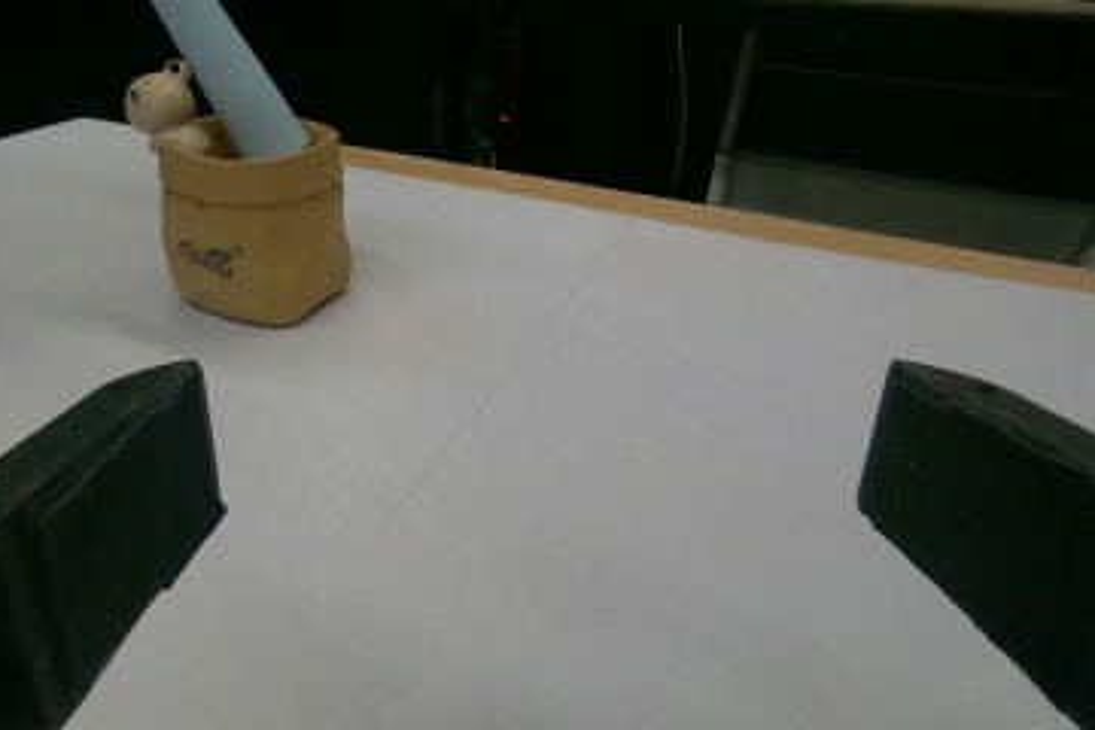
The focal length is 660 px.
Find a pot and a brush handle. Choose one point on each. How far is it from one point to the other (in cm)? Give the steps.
Pot: at (253, 229), depth ≈ 27.1 cm
Brush handle: at (223, 68), depth ≈ 26.7 cm
Difference in the image plane ≈ 6.6 cm
Depth difference = 27.1 − 26.7 = 0.4 cm
Straight-line distance = √(difference in the image plane² + depth difference²) = √(6.6² + 0.4²) = 6.6 cm
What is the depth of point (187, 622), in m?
0.174
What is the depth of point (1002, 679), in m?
0.162
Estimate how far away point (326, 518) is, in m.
0.205
